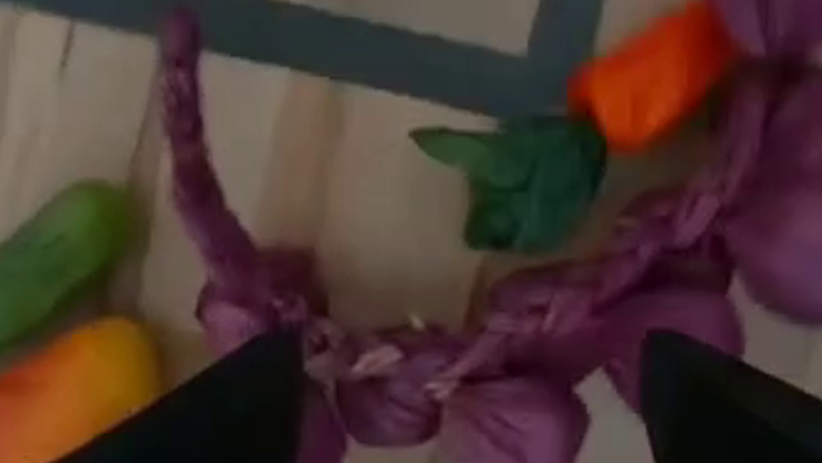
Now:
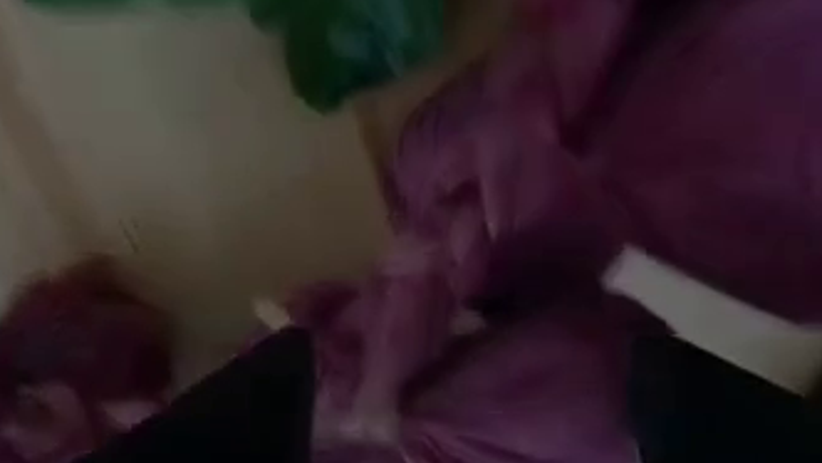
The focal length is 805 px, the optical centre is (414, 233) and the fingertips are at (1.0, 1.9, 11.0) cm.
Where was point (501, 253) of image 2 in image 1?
[543, 341]
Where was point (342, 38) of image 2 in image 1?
[498, 219]
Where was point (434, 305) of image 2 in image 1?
[500, 348]
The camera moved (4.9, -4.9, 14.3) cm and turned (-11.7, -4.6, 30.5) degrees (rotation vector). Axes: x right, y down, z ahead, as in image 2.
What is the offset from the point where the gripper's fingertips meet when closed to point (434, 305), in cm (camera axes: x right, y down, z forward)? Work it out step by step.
Same point in image 1: (500, 348)
Lens distortion: small
With the camera's turn undone = (500, 348) rotated by (11.7, 4.6, -30.5) degrees = (567, 114)
Parallax in y = 114 − 305 = -191 px
Pixels from centre = 114 − 233 = -119 px
Depth = (focal length × move down − pixels from centre × move ahead) ÷ parallax = (805 × (-4.9) − (-119) × 14.3) ÷ (-191) = (-3944.5 − (-1701.7)) ÷ (-191) = -2242.8 ÷ (-191) = 11.7 cm
Right of the camera = (x − centre x) × depth ÷ focal length = (434 − 414) × 11.7 ÷ 805 = 0.3 cm
Down from the camera = (y − centre y) × depth ÷ focal length = (305 − 233) × 11.7 ÷ 805 = 1.0 cm
From the fingertips = (right, down, depth) − fingertips = (0.3, 1.0, 11.7) − (1.0, 1.9, 11.0) = (-0.7, -0.9, 0.7) cm
Between the fingers? maybe
